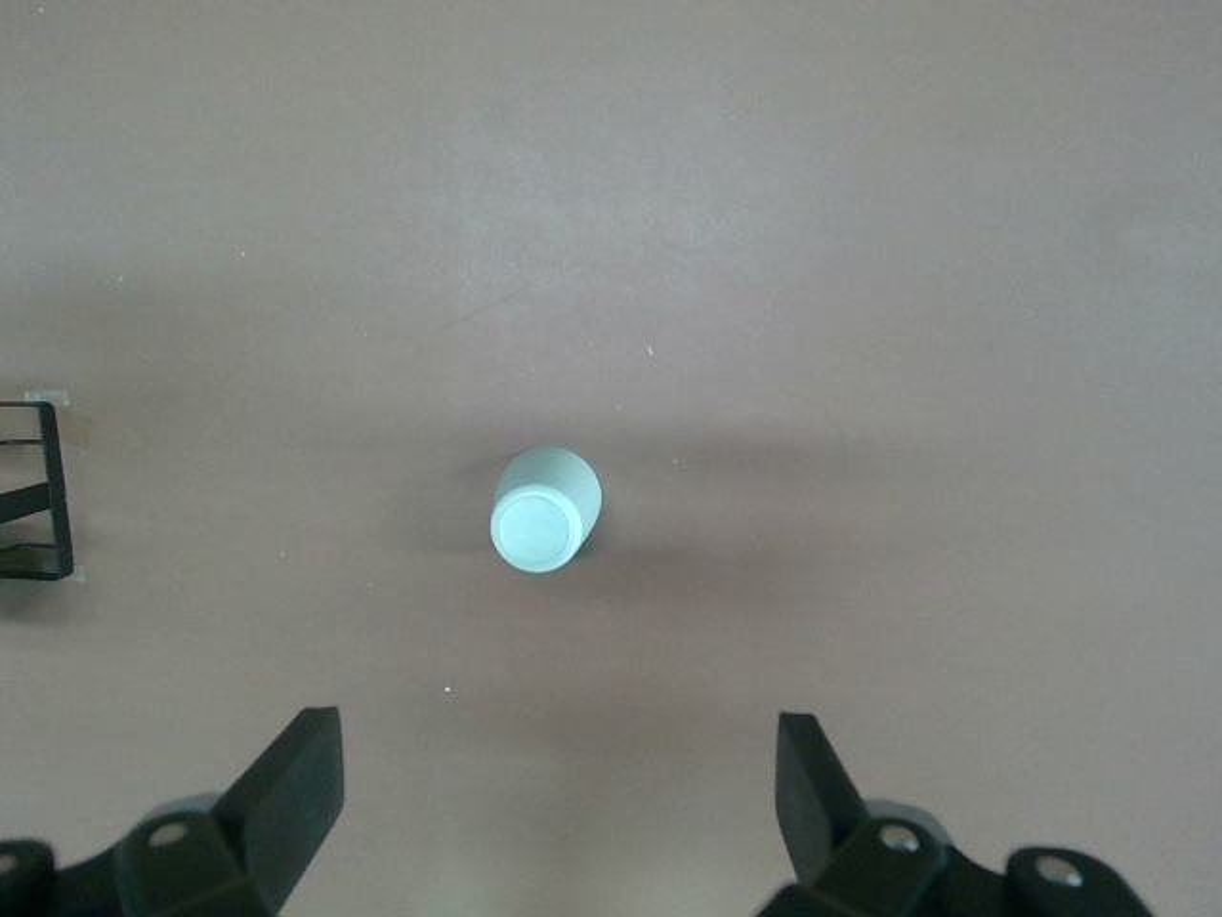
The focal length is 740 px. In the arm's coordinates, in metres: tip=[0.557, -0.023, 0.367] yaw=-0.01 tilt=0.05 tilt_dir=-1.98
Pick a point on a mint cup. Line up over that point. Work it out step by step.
Mint cup: pixel (543, 512)
Spot straight below the gripper: (606, 460)
Gap right in the image ≈ -0.037 m
Gap up in the image ≈ -0.018 m
Image right, in the arm's axes = (cos(yaw), sin(yaw)) = (cos(-0.01), sin(-0.01)) = (1.000, -0.010)
Image up, in the arm's axes = (-sin(yaw), cos(yaw)) = (0.010, 1.000)
Move = gap right × image right + gap up × image up = -0.037 × (1.000, -0.010) + (-0.018) × (0.010, 1.000) = (-0.037, -0.018) m
Goal = tip + move = (0.557, -0.023) + (-0.037, -0.018) = (0.520, -0.041) m
Length of the move = √((-0.037)² + (-0.018)²) = 0.041 m
Already lined up (within 0.02 m)? 0.041 ≥ 0.02, so no
